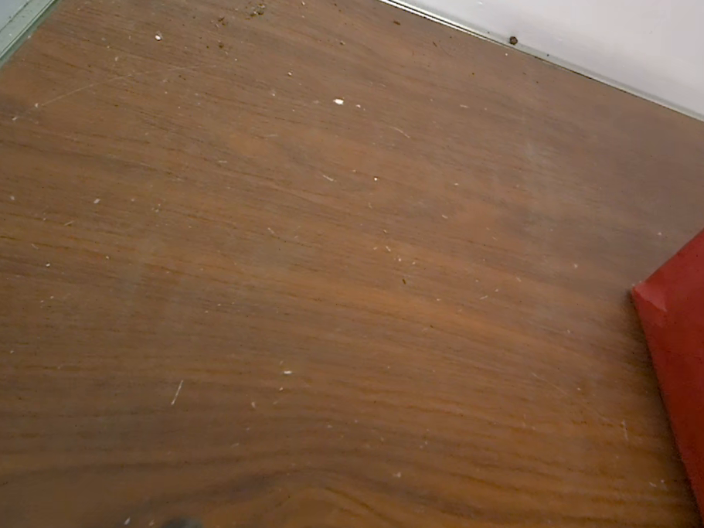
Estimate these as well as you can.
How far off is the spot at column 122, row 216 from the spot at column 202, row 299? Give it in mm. 54 millimetres
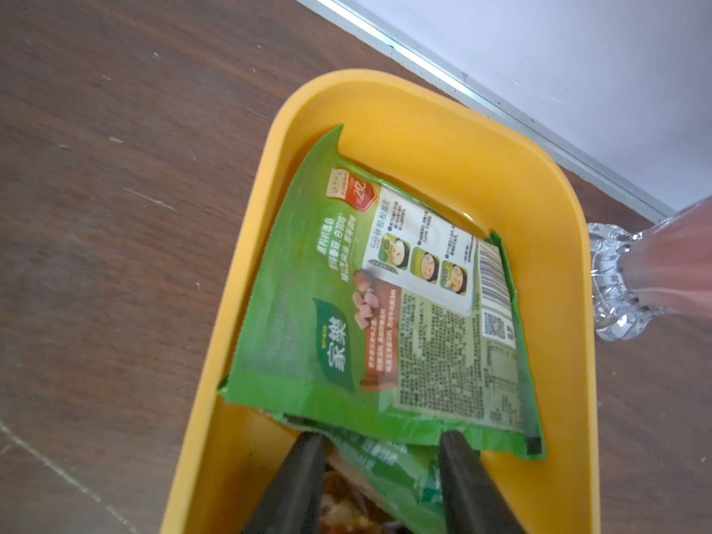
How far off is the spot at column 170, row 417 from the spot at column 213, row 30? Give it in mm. 209 millimetres
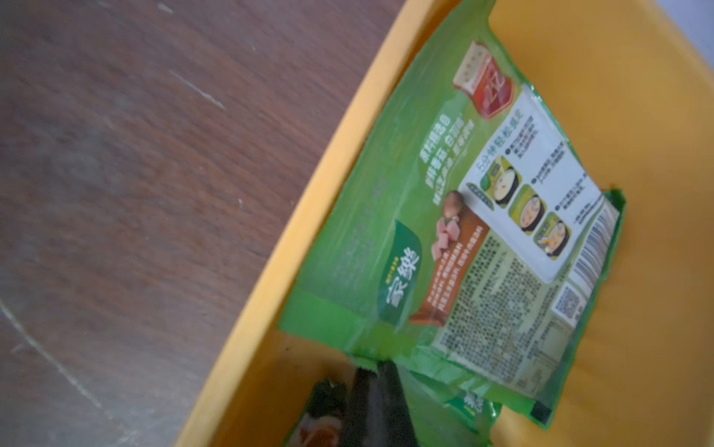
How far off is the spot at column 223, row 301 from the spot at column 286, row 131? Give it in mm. 76 millimetres
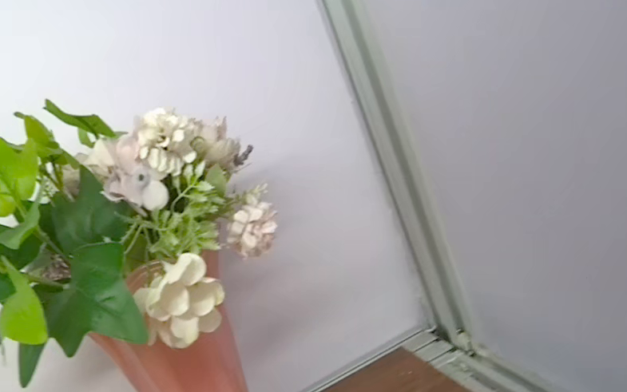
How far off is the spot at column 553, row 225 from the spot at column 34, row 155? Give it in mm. 381 millimetres
